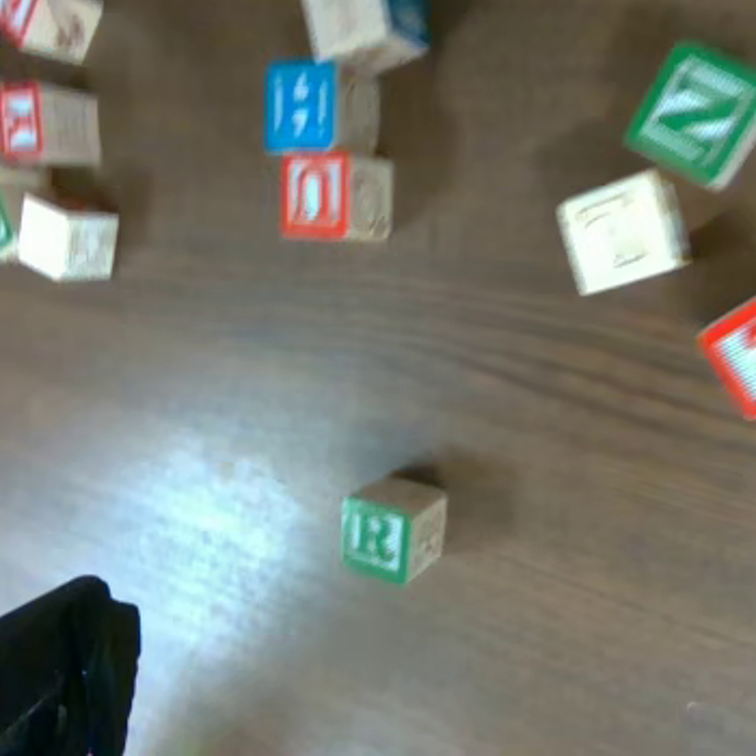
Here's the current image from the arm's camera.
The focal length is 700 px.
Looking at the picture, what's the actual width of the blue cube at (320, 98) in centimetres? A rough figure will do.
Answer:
3 centimeters.
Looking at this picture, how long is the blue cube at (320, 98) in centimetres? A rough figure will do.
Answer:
4 centimeters.
